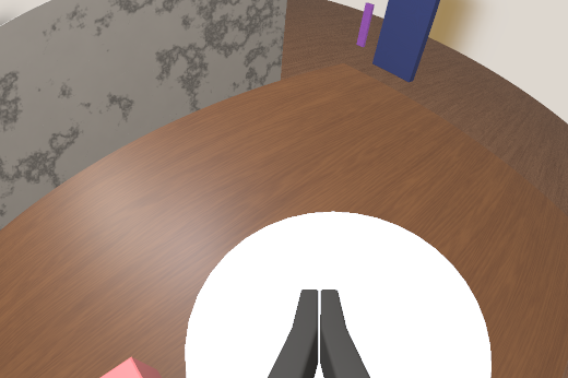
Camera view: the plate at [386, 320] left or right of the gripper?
Easy: right.
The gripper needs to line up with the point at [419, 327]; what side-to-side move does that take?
About 8.4 cm to the right.
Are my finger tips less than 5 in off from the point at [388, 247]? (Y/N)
N.
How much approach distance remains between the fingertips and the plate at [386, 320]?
8.9 cm along the approach axis.
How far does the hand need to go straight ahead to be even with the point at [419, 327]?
About 8.6 cm, forward only.
